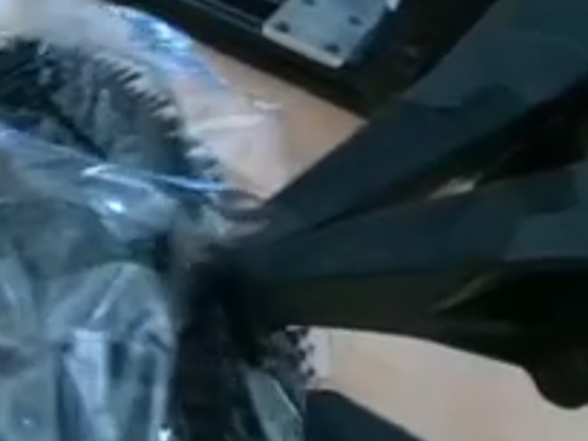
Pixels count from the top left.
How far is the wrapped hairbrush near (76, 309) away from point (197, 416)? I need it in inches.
0.8 inches.
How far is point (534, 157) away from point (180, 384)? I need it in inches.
2.9 inches.
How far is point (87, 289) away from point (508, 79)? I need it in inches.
2.8 inches.
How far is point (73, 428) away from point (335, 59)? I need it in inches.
18.5 inches.
